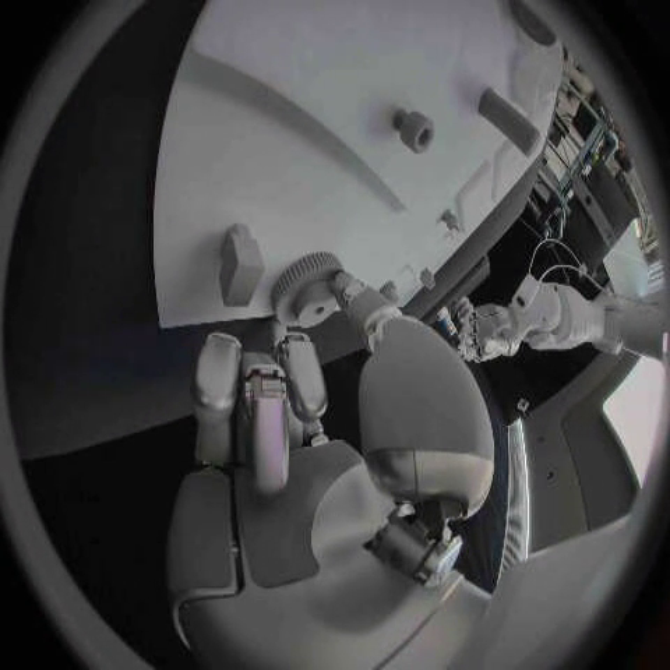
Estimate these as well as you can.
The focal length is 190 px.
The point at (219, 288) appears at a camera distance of 3.9 in.
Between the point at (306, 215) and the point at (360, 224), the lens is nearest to the point at (306, 215).
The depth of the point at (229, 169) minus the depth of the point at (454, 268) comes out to -13.8 in.
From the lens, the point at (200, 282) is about 3.5 in away.
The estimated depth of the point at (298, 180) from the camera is 3.0 in.
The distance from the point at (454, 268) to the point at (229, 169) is 20.0 in.
